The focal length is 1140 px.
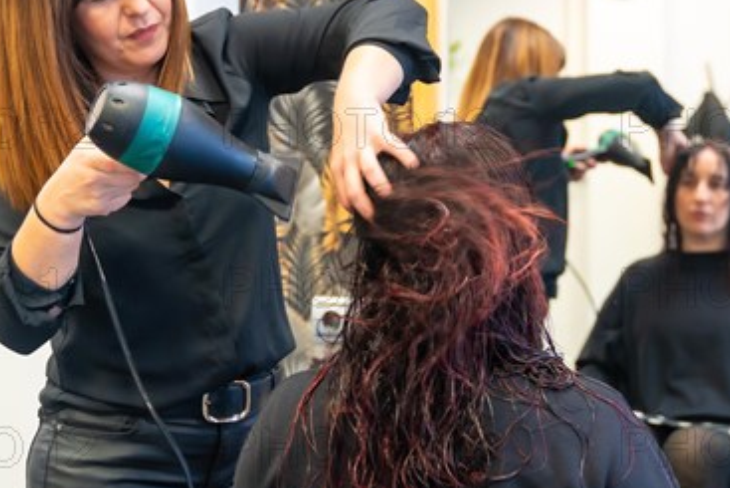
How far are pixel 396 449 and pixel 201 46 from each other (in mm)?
745

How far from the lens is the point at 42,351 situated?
2679 mm

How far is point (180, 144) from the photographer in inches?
48.4

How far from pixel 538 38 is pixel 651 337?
66 cm

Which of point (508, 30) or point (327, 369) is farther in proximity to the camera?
point (508, 30)

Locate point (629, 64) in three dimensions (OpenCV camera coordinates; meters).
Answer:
(0.54, -0.36, 2.26)

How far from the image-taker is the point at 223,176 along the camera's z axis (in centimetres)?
129

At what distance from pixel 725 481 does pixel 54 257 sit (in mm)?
1449

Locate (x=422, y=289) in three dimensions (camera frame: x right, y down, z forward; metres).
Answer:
(0.06, 0.05, 1.15)

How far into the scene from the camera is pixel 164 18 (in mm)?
1575

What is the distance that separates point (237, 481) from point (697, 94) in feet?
4.40

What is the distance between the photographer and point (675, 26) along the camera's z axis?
2.23m

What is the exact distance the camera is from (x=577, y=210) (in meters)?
2.30

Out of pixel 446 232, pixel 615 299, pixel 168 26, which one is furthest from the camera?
pixel 615 299

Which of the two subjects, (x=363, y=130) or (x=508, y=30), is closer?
(x=363, y=130)

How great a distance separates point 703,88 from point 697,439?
0.70 m

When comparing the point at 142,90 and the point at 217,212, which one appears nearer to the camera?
the point at 142,90

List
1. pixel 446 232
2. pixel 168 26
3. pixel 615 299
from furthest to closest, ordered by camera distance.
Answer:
pixel 615 299 → pixel 168 26 → pixel 446 232

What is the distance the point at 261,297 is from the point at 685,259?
991mm

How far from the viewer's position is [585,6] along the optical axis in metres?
2.28

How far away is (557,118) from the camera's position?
2.32 m

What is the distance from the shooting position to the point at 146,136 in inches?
47.5

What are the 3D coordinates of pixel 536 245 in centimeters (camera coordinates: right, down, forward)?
(18, 0, 118)
